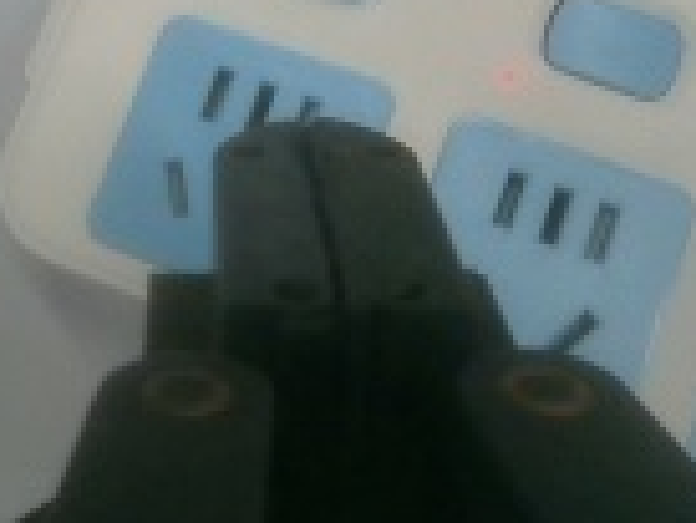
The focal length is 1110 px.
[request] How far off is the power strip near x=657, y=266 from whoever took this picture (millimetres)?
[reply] 153 millimetres
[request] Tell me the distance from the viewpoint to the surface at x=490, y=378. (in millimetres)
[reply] 78 millimetres
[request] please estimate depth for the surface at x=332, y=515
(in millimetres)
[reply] 84 millimetres
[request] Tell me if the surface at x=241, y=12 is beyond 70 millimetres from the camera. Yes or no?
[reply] yes
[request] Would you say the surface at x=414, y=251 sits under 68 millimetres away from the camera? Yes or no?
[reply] no
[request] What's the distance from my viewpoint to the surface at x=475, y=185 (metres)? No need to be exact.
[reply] 0.15 metres
